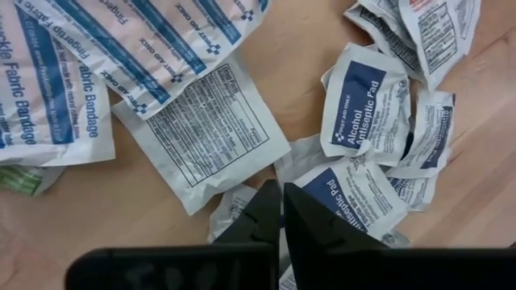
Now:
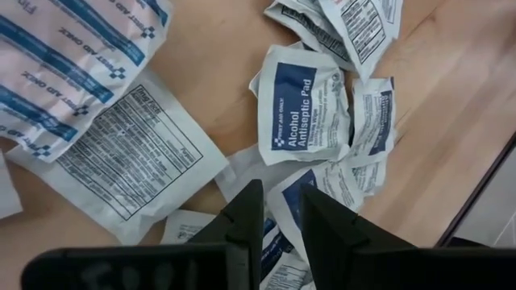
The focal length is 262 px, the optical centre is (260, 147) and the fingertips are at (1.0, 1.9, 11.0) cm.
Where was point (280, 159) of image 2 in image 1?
[338, 153]
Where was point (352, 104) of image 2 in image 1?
[415, 112]
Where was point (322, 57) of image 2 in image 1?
[394, 62]
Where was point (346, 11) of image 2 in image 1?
[423, 20]
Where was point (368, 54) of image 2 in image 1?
[438, 65]
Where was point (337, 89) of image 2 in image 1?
[402, 95]
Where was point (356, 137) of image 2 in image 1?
[413, 146]
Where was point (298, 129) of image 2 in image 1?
[359, 128]
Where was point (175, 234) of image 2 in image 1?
[228, 207]
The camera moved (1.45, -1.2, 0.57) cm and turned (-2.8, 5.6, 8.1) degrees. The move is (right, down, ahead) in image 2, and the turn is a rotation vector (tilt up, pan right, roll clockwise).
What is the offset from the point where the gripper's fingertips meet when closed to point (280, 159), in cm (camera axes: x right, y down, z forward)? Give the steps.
Same point in image 1: (338, 153)
Lens distortion: small
Without the rotation = (338, 153) rotated by (2.8, -5.6, -8.1) degrees = (310, 131)
Parallax in x = 310 - 280 = 30 px
Pixels from centre = 310 - 260 = 50 px
Depth = (focal length × move right - pixels from centre × move ahead) / parallax = (262 × 1.45 - 50 × 0.57) / 30 = (379.9 - 28.5) / 30 = 351.4 / 30 = 11.7 cm
Right of the camera = (x - centre x) × depth / focal length = (280 - 260) × 11.7 / 262 = 0.9 cm
Down from the camera = (y - centre y) × depth / focal length = (159 - 147) × 11.7 / 262 = 0.5 cm
Offset = (right, down, depth) - fingertips = (0.9, 0.5, 11.7) - (1.0, 1.9, 11.0) = (-0.1, -1.4, 0.7) cm
Between the fingers? maybe
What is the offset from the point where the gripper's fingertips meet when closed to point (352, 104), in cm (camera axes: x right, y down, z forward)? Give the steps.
Same point in image 1: (415, 112)
Lens distortion: small
Without the rotation = (415, 112) rotated by (2.8, -5.6, -8.1) degrees = (377, 82)
Parallax in x = 377 - 352 = 25 px
Pixels from centre = 377 - 260 = 117 px
Depth = (focal length × move right - pixels from centre × move ahead) / parallax = (262 × 1.45 - 117 × 0.57) / 25 = (379.9 - 66.69) / 25 = 313.21 / 25 = 12.5 cm
Right of the camera = (x - centre x) × depth / focal length = (352 - 260) × 12.5 / 262 = 4.4 cm
Down from the camera = (y - centre y) × depth / focal length = (104 - 147) × 12.5 / 262 = -2.1 cm
Offset = (right, down, depth) - fingertips = (4.4, -2.1, 12.5) - (1.0, 1.9, 11.0) = (3.4, -4.0, 1.5) cm
Between the fingers? no
